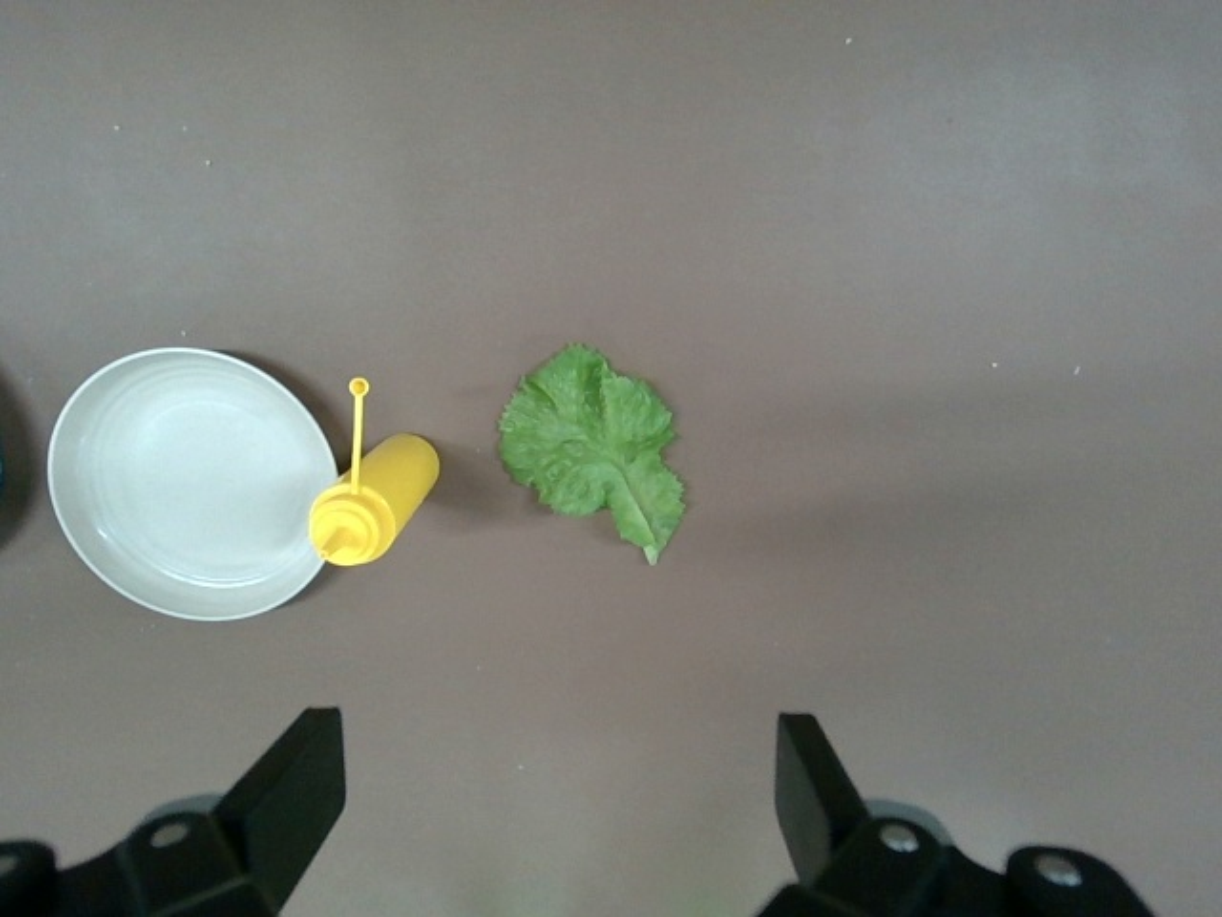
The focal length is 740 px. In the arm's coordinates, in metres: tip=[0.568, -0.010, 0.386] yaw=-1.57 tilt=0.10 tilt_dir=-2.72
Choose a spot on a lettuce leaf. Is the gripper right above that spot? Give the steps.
Lettuce leaf: at (587, 430)
Where the gripper would land: (572, 435)
Offset right in the image ≈ 0.010 m
Offset up in the image ≈ 0.004 m
Image right, in the arm's axes = (cos(yaw), sin(yaw)) = (cos(-1.57), sin(-1.57)) = (0.001, -1.000)
Image up, in the arm's axes = (-sin(yaw), cos(yaw)) = (1.000, 0.001)
Move = offset right · image right + offset up · image up = 0.010 · (0.001, -1.000) + 0.004 · (1.000, 0.001) = (0.004, -0.010) m
Target = tip + move = (0.568, -0.010) + (0.004, -0.010) = (0.572, -0.020) m
Length of the move = √(0.004² + (-0.010)²) = 0.011 m
Lined up (within 0.02 m)? 0.011 < 0.02, so yes
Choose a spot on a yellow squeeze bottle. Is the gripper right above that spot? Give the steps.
Yellow squeeze bottle: at (358, 516)
Where the gripper would land: (572, 435)
Offset right in the image ≈ -0.114 m
Offset up in the image ≈ -0.017 m
Image right, in the arm's axes = (cos(yaw), sin(yaw)) = (cos(-1.57), sin(-1.57)) = (0.001, -1.000)
Image up, in the arm's axes = (-sin(yaw), cos(yaw)) = (1.000, 0.001)
Move = offset right · image right + offset up · image up = -0.114 · (0.001, -1.000) + (-0.017) · (1.000, 0.001) = (-0.017, 0.114) m
Target = tip + move = (0.568, -0.010) + (-0.017, 0.114) = (0.551, 0.104) m
Length of the move = √((-0.017)² + 0.114²) = 0.115 m
Lined up (within 0.02 m)? 0.115 ≥ 0.02, so no
